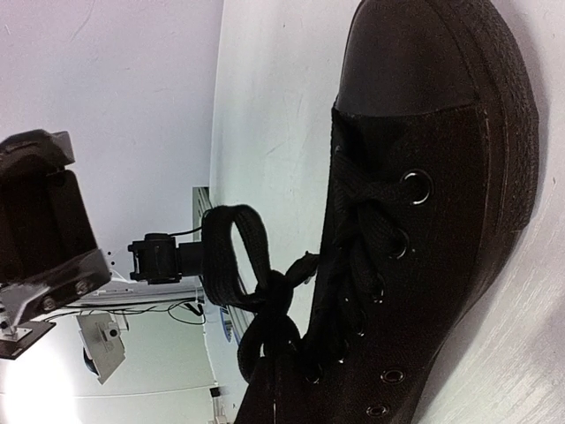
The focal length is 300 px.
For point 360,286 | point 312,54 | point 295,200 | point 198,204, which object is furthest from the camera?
point 198,204

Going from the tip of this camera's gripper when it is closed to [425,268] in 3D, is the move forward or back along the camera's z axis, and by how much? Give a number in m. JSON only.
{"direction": "back", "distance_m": 0.020}

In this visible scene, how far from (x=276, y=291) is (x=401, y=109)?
7.7cm

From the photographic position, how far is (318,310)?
0.110 m

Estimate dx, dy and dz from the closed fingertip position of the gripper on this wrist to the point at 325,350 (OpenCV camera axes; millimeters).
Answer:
(16, 0, 11)

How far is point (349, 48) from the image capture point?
0.333 feet

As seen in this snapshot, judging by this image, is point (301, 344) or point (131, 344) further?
point (131, 344)

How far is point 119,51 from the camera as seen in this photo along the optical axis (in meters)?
0.476

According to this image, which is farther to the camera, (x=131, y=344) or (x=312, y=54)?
(x=131, y=344)

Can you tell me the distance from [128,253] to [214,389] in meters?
0.508

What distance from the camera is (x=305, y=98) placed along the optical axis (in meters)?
0.218

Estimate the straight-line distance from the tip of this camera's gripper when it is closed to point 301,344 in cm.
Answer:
2.1

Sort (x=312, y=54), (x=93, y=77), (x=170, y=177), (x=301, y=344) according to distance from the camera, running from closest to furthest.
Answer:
(x=301, y=344) → (x=312, y=54) → (x=93, y=77) → (x=170, y=177)

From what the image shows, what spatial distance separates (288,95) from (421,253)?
0.207 metres

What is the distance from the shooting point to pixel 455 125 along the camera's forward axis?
0.206 ft

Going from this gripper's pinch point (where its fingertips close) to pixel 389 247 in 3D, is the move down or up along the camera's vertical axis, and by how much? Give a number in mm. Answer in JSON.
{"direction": "up", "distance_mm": 41}

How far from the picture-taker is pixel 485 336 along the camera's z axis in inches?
3.53

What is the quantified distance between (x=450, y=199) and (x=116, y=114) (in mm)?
620

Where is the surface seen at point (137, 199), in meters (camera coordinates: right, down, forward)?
(-0.305, -0.030, 0.623)

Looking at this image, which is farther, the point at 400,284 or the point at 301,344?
the point at 301,344

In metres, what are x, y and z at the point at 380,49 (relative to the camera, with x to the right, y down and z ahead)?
(0.032, -0.050, 0.081)

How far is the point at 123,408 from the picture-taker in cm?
147.4

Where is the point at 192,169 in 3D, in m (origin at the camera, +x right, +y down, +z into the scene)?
(-0.181, -0.094, 0.636)

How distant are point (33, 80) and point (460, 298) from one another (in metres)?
0.705

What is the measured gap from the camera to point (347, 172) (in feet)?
0.324

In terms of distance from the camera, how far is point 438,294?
0.239ft

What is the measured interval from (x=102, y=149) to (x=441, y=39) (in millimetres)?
638
